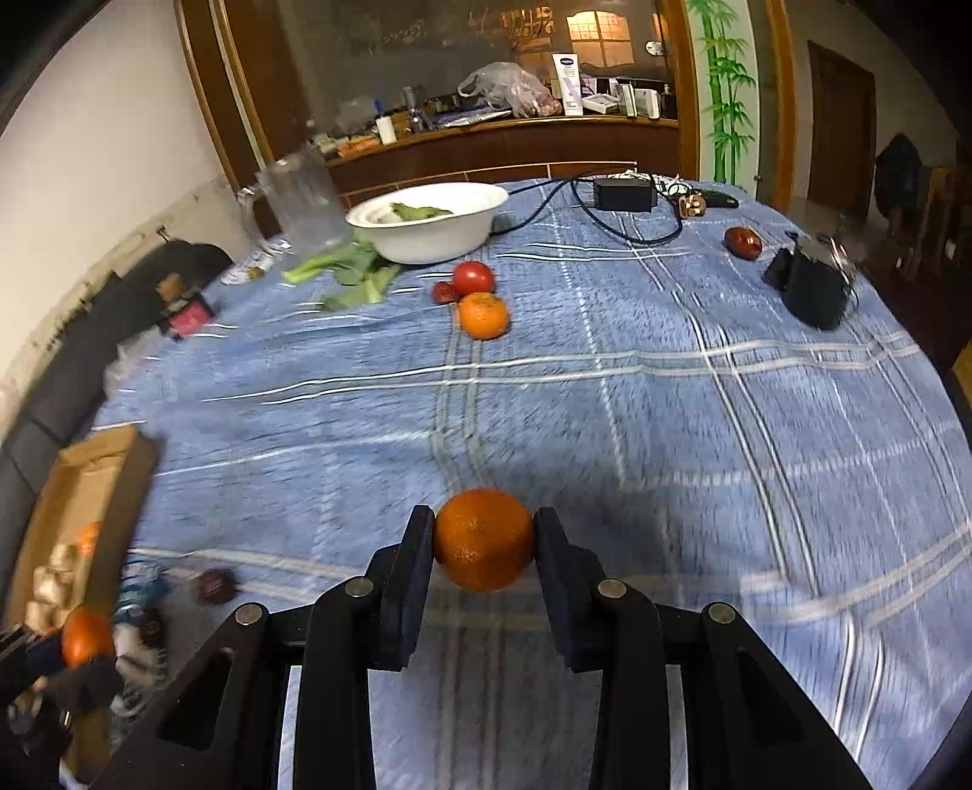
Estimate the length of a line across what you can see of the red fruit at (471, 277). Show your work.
Physical size ≈ 3.0 cm
Edges: (452, 280), (493, 274)
Apparent size = √((493 - 452)² + (280 - 274)²) = 41 px
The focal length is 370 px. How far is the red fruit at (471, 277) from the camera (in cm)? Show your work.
Depth = focal length · physical size / apparent size = 370 · 3.0 / 41 = 27.1 cm
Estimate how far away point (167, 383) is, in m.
0.285
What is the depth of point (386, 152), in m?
0.760
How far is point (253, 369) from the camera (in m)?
0.273
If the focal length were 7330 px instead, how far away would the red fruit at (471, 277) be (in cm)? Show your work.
Depth = focal length · physical size / apparent size = 7330 · 3.0 / 41 = 536.3 cm
